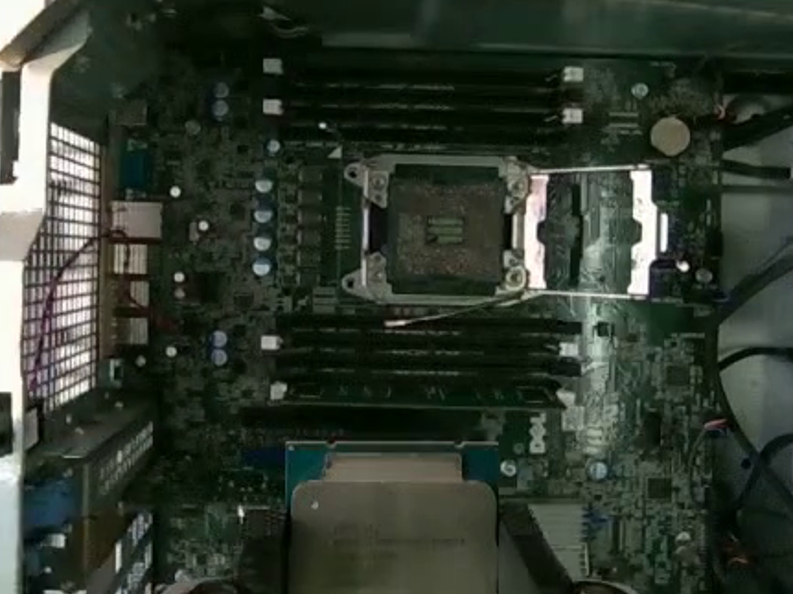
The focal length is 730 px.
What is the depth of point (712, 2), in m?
0.296
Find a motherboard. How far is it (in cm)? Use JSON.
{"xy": [411, 245], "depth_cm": 36.9}
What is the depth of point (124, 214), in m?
0.339
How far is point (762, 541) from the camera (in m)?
0.376
